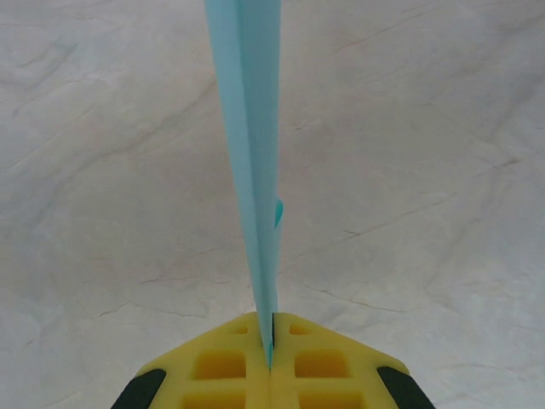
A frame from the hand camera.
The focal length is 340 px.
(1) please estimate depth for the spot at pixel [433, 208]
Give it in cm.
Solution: Roughly 19.5 cm.
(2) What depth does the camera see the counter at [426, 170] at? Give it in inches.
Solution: Roughly 7.8 in.
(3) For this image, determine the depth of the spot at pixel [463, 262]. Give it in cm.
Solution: Roughly 18.6 cm.
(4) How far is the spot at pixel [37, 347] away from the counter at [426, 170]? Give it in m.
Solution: Roughly 0.309 m.
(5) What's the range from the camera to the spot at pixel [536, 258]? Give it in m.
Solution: Roughly 0.177 m.
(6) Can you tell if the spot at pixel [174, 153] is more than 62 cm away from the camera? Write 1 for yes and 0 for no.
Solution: 0
